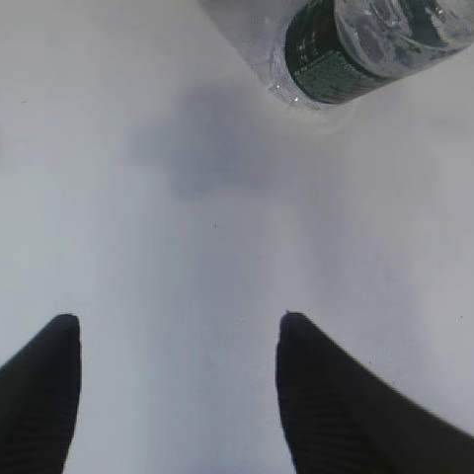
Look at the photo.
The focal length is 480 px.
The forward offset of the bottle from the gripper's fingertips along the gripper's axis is 0.15 metres.
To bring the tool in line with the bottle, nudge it right.
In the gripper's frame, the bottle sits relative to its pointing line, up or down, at 0.07 metres up.
